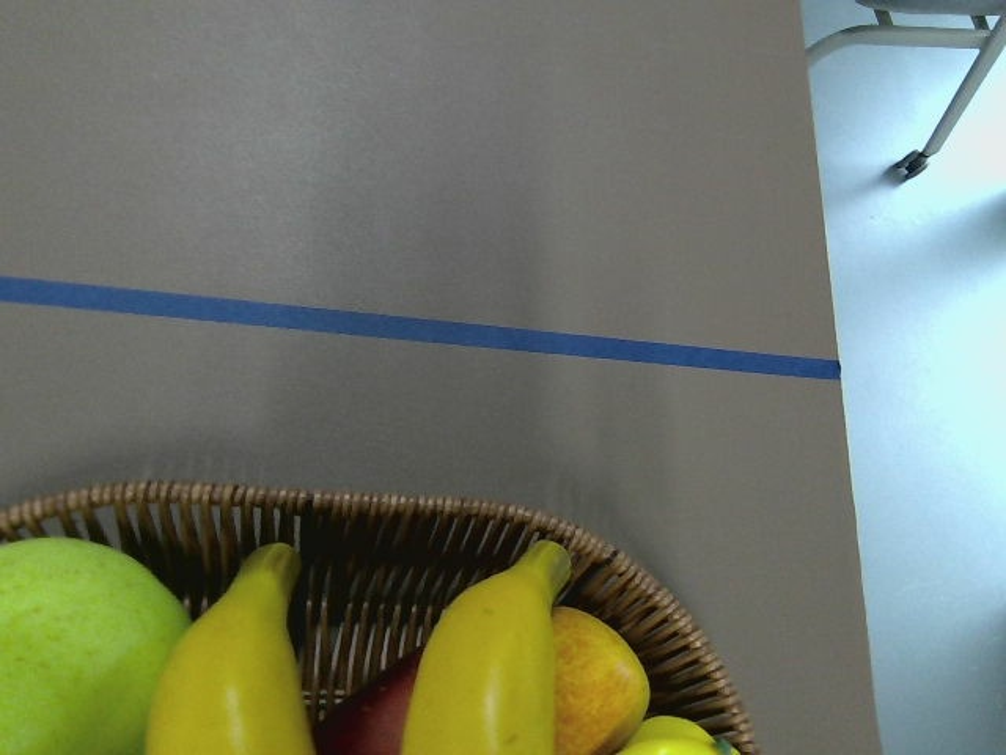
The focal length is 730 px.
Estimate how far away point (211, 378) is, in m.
0.273
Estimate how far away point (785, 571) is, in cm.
31.3
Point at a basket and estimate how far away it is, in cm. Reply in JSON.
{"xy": [389, 559], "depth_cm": 25.3}
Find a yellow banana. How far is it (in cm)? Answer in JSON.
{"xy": [483, 696], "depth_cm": 17.4}
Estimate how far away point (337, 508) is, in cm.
23.3
